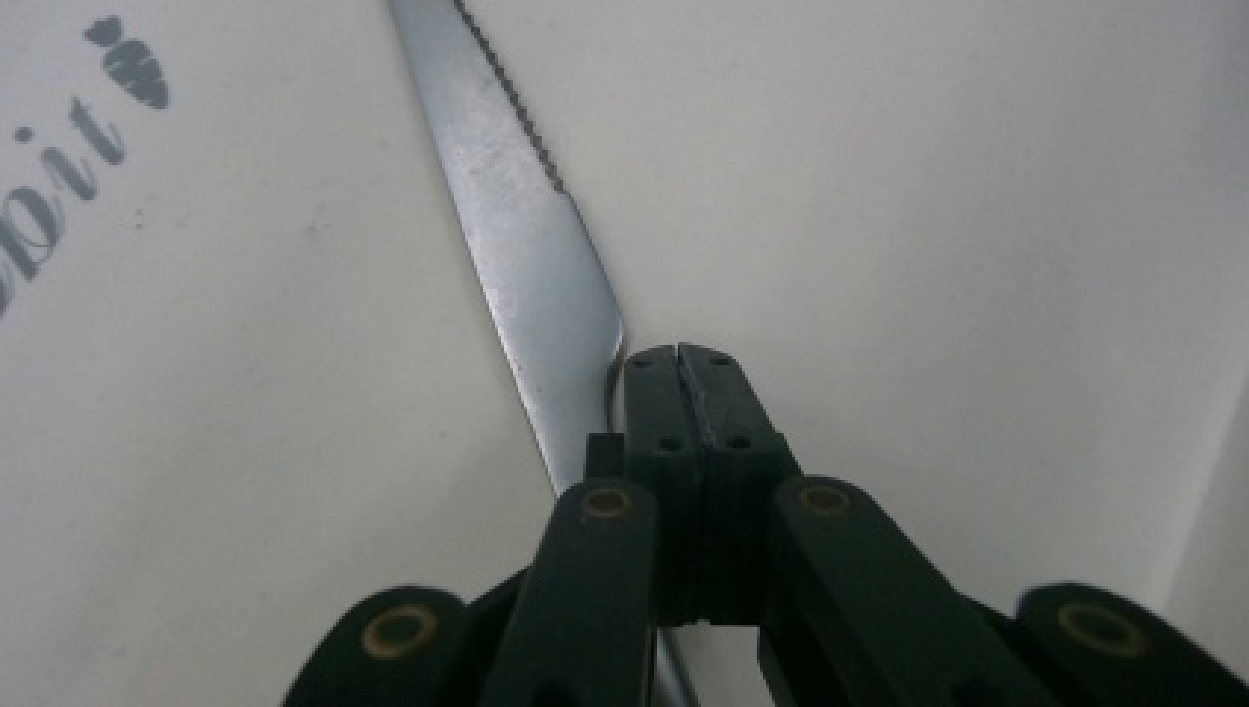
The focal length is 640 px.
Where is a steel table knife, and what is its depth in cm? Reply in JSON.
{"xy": [514, 222], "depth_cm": 11.6}
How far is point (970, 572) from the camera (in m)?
0.11
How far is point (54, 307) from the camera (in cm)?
10.8
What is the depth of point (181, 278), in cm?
11.0
